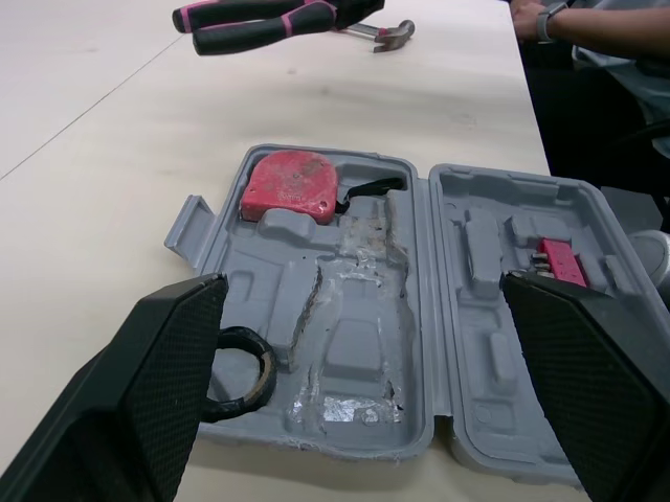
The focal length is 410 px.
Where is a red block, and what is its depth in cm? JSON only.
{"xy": [294, 180], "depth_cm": 26.6}
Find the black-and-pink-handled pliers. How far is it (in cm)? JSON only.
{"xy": [226, 26], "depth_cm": 28.1}
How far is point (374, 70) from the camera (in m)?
0.449
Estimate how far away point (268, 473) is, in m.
0.172
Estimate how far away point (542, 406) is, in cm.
8.4
